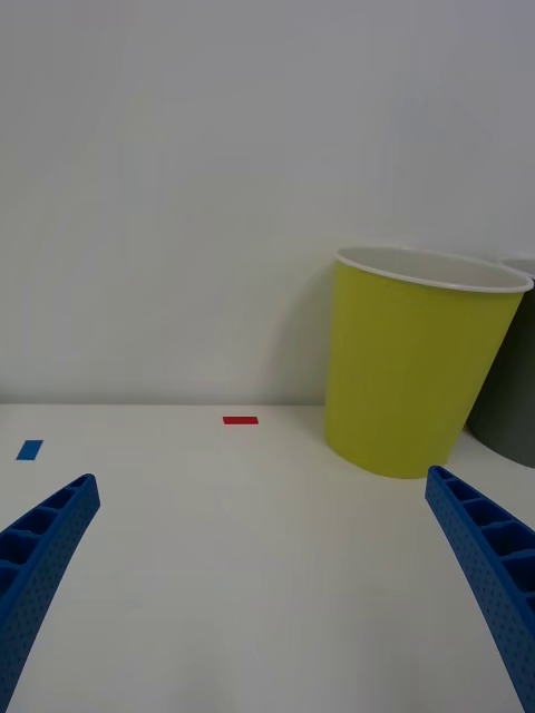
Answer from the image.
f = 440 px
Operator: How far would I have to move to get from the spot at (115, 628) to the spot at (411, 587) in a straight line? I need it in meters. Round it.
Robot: 0.23
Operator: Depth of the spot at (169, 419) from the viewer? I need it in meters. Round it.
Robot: 0.56
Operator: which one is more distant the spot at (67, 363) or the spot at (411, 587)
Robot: spot at (67, 363)
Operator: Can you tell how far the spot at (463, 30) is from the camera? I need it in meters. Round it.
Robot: 0.48
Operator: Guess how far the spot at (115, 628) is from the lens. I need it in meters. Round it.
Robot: 0.30
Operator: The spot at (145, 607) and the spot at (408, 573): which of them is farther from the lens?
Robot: spot at (408, 573)
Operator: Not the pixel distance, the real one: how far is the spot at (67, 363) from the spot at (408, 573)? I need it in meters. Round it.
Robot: 0.46
